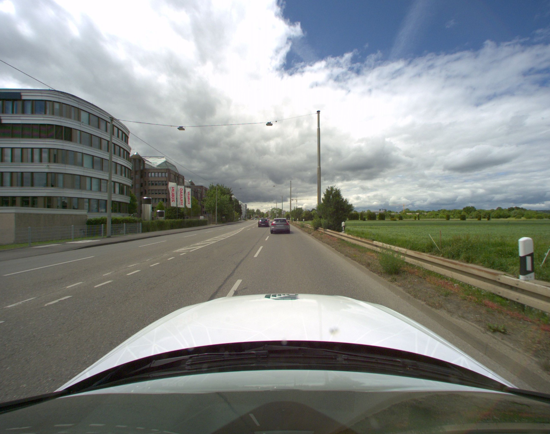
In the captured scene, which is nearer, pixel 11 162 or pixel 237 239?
pixel 237 239

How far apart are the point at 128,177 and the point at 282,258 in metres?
46.9

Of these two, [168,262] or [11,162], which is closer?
[168,262]

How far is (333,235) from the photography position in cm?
1196

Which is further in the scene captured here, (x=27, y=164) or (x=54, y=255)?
(x=27, y=164)

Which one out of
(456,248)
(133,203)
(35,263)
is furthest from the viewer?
(133,203)

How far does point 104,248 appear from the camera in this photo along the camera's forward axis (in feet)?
40.1

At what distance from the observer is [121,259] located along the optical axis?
810cm

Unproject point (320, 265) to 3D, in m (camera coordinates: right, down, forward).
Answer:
(1.32, 1.56, 6.50)

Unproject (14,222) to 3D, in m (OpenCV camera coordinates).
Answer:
(-20.11, 0.48, 15.67)

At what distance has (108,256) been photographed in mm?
9109

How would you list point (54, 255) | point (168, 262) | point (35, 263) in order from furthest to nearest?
point (54, 255), point (35, 263), point (168, 262)

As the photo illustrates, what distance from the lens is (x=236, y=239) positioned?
1434 centimetres

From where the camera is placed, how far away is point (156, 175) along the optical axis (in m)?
71.5

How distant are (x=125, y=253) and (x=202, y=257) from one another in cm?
448

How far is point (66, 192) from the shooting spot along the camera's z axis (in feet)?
100

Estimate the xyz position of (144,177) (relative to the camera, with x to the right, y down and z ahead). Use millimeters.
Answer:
(-46479, -12953, 71251)

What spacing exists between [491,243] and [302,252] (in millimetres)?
11336

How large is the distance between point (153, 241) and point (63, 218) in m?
12.0

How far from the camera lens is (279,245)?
35.7ft

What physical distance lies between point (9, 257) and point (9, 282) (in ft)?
21.0

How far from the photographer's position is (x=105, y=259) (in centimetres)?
839

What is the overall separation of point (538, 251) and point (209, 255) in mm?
13643
